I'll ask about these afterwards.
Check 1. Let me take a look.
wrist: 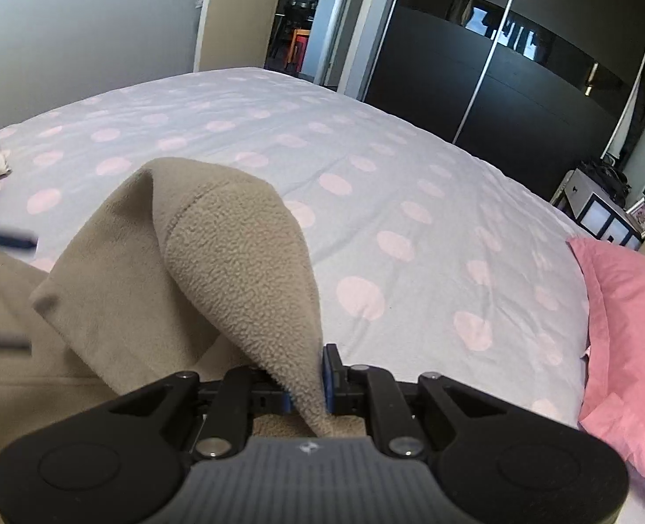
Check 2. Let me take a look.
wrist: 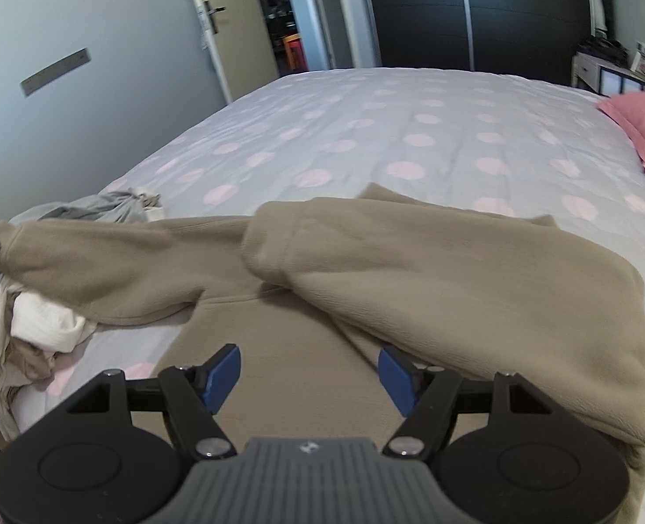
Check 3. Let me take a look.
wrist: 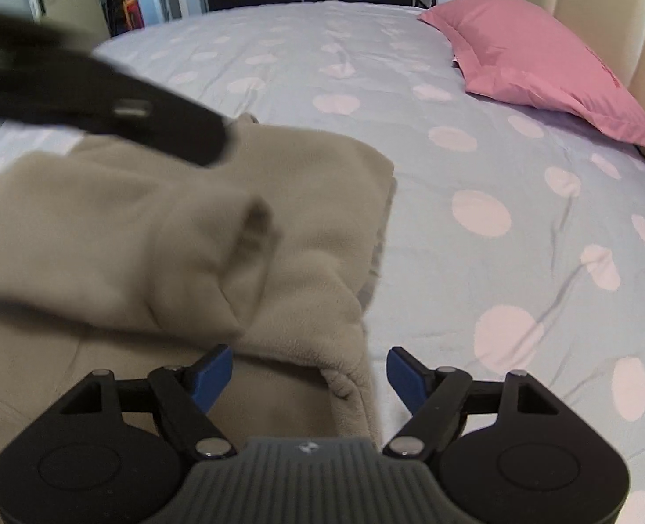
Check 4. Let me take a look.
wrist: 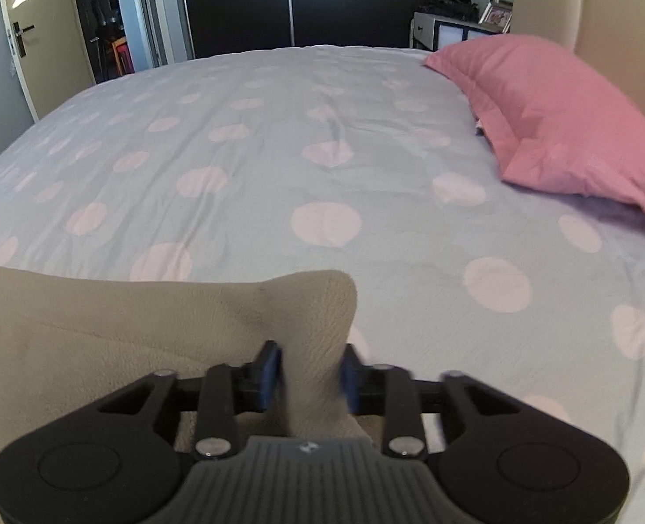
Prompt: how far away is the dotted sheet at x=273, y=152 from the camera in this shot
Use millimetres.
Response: 436 millimeters.

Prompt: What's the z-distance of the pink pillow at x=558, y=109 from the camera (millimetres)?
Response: 376 millimeters.

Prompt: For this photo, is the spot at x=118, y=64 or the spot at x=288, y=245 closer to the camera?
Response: The spot at x=288, y=245.

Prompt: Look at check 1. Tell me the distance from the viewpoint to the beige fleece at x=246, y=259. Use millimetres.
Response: 99 millimeters.

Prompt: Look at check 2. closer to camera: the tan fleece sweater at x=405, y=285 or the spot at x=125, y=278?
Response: The tan fleece sweater at x=405, y=285.

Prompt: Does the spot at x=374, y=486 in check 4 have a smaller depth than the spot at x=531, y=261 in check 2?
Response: Yes.

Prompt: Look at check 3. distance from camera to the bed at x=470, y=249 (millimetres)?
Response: 294 millimeters.

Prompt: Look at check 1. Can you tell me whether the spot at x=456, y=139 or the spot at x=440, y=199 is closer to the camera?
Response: The spot at x=440, y=199.

